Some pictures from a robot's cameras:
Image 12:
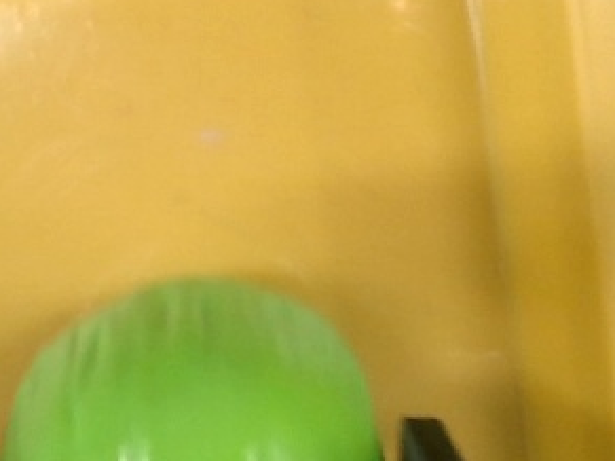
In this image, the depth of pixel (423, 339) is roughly 187 millimeters.
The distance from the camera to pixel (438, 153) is 182 millimeters.
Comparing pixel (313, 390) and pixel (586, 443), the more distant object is pixel (586, 443).
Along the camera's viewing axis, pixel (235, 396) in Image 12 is 129 millimeters out.
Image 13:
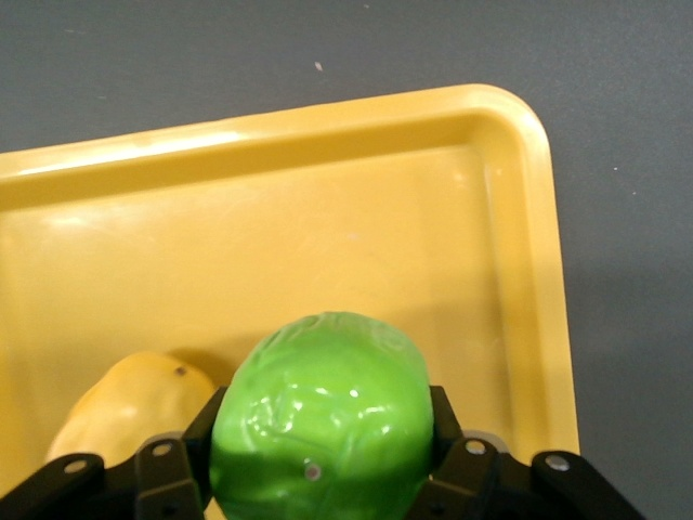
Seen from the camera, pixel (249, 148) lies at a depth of 208 millimeters.
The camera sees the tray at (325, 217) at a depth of 229 millimeters.
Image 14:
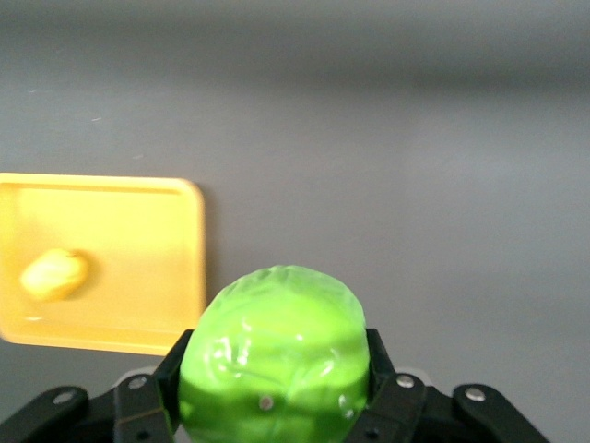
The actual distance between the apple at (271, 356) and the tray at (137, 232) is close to 473 millimeters.
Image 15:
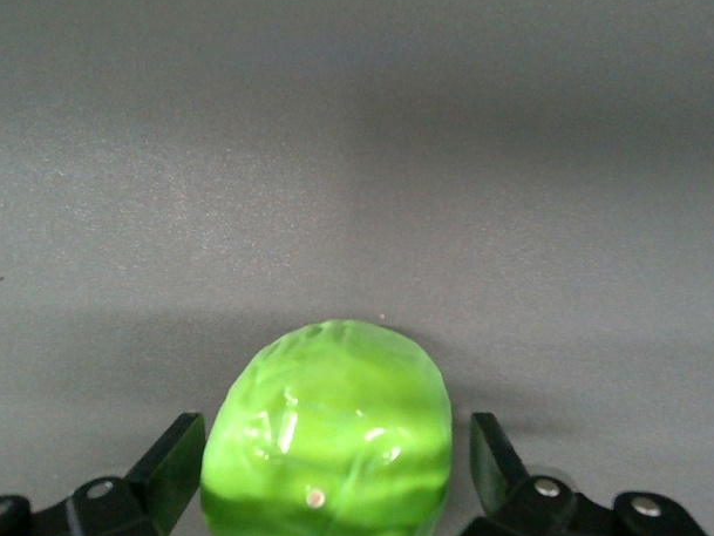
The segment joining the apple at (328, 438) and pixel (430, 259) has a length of 84 millimeters.
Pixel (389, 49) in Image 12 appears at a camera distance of 178 millimeters.
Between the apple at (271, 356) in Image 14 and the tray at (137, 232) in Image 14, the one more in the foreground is the apple.
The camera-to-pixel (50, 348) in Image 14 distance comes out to 570 millimeters.
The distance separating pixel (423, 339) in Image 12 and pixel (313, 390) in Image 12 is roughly 57 millimeters.
